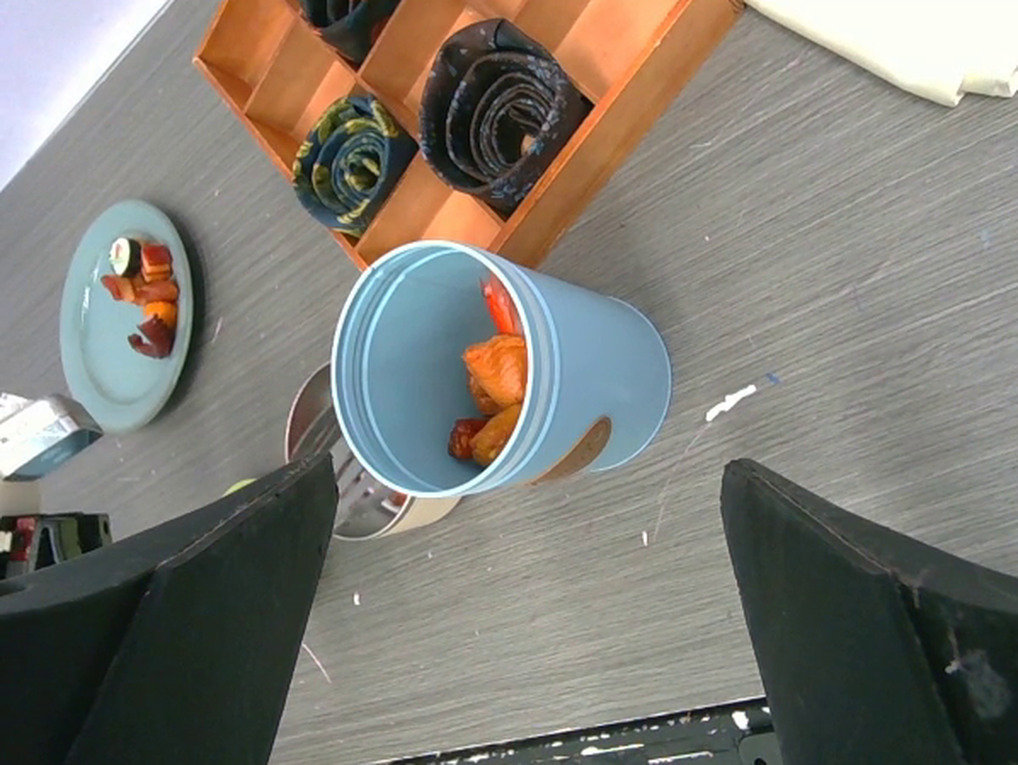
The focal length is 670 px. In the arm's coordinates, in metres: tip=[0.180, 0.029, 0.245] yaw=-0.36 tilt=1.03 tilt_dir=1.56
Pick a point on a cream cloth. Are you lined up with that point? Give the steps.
Cream cloth: at (947, 38)
Where the gripper would land, going straight down: (756, 447)
Error right in the picture ~ 0.094 m
Error up in the picture ~ 0.184 m
Picture right, in the arm's axes = (cos(yaw), sin(yaw)) = (cos(-0.36), sin(-0.36)) = (0.936, -0.352)
Picture up, in the arm's axes = (-sin(yaw), cos(yaw)) = (0.352, 0.936)
Move = error right * picture right + error up * picture up = 0.094 * (0.936, -0.352) + 0.184 * (0.352, 0.936) = (0.153, 0.139) m
Target = tip + move = (0.180, 0.029) + (0.153, 0.139) = (0.333, 0.168) m
Length of the move = sqrt(0.153**2 + 0.139**2) = 0.207 m
Lined up (within 0.02 m)? 0.207 >= 0.02, so no
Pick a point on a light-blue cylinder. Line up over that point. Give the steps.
Light-blue cylinder: at (414, 314)
Where the gripper would land, going straight down: (756, 447)
Error right in the picture ~ -0.130 m
Error up in the picture ~ 0.064 m
Picture right, in the arm's axes = (cos(yaw), sin(yaw)) = (cos(-0.36), sin(-0.36)) = (0.936, -0.352)
Picture up, in the arm's axes = (-sin(yaw), cos(yaw)) = (0.352, 0.936)
Move = error right * picture right + error up * picture up = -0.130 * (0.936, -0.352) + 0.064 * (0.352, 0.936) = (-0.099, 0.106) m
Target = tip + move = (0.180, 0.029) + (-0.099, 0.106) = (0.081, 0.135) m
Length of the move = sqrt((-0.099)**2 + 0.106**2) = 0.145 m
Already lined up (within 0.02 m)? 0.145 >= 0.02, so no
